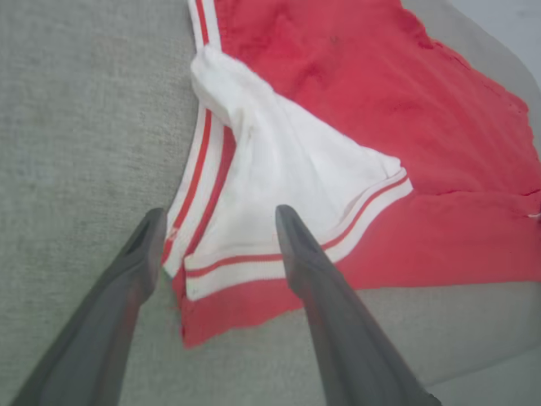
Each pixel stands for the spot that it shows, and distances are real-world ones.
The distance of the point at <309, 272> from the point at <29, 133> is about 5 inches.
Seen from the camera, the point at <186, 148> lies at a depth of 6 inches.
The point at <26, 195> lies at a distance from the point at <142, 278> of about 3 inches.
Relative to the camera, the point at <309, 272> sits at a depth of 3 inches.
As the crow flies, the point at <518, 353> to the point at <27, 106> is 17 inches.
